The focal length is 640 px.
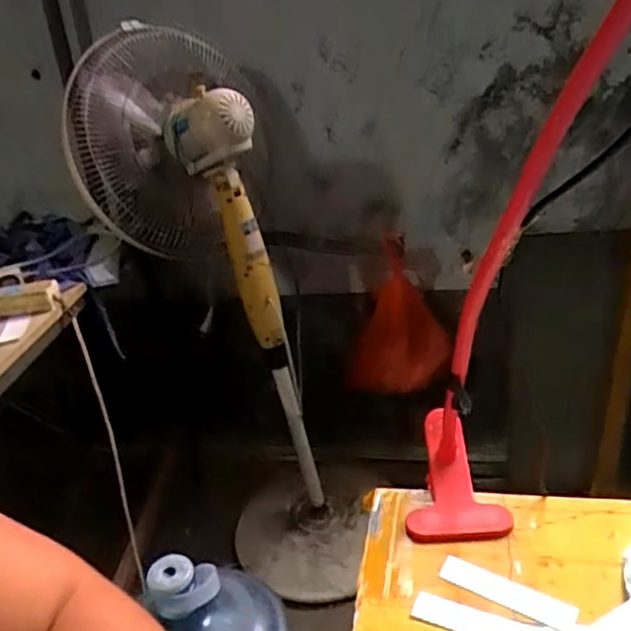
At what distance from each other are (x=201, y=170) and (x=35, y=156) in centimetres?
59.1

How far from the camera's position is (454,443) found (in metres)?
0.49

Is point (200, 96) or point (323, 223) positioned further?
point (323, 223)

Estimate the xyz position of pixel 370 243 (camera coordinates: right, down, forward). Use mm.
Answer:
(119, -156, 1379)

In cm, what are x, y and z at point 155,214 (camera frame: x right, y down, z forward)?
(-30.4, -19.2, 120.6)

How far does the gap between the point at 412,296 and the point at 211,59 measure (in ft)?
2.07

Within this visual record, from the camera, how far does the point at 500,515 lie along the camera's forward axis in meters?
0.45

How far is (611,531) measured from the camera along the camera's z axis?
1.428 ft

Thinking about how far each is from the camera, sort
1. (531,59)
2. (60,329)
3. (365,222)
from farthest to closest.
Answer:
(365,222), (531,59), (60,329)

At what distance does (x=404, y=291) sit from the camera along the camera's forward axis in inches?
55.00

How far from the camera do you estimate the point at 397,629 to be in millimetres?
389

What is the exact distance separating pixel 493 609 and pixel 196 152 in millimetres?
897

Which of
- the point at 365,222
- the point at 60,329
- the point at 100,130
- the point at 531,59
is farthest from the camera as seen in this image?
the point at 365,222

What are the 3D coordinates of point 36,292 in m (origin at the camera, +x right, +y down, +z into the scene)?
(-0.423, -0.035, 0.964)

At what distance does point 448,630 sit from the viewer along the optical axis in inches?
15.10

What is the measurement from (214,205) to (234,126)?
0.465 ft

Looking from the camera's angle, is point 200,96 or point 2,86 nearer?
point 200,96

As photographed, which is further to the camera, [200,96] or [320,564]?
[320,564]

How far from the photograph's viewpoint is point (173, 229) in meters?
1.18

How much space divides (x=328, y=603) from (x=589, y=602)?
0.92m

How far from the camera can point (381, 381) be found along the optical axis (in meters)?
1.49

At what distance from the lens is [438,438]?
50.2cm

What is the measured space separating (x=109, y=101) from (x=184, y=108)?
0.563ft
